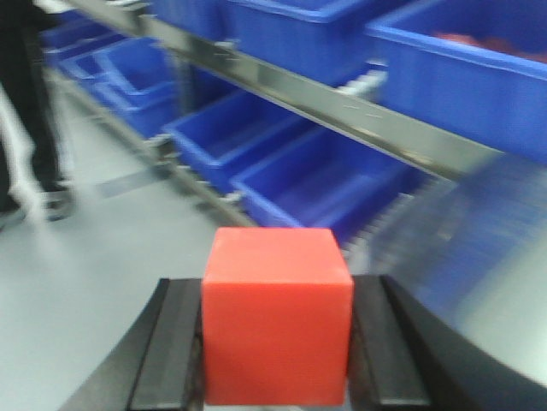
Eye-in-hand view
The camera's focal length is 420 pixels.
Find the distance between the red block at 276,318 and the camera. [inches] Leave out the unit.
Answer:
3.7
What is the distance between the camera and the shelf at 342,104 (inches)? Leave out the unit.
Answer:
35.6
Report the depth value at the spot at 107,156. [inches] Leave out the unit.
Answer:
84.4
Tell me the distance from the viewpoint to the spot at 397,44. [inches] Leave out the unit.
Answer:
28.5
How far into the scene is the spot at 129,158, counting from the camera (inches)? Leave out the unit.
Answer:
83.0
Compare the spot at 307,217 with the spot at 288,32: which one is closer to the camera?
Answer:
spot at 288,32
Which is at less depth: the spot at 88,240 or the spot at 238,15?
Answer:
spot at 238,15
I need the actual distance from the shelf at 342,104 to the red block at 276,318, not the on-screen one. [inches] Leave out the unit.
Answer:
33.5
